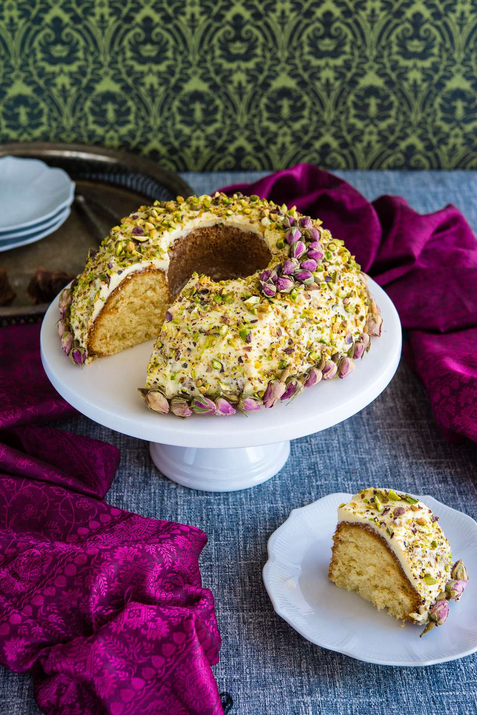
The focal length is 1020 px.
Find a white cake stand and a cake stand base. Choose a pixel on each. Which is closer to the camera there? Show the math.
White cake stand: at (212, 435), depth ≈ 74.9 cm
Cake stand base: at (220, 465), depth ≈ 86.1 cm
Comparison: 74.9 < 86.1
Closer: white cake stand
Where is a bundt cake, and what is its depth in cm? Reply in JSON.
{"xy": [227, 304], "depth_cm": 77.6}
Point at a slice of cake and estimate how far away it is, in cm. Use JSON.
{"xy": [395, 556], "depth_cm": 73.2}
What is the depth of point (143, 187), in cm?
117.1
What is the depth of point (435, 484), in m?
0.882
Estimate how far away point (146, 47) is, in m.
1.255
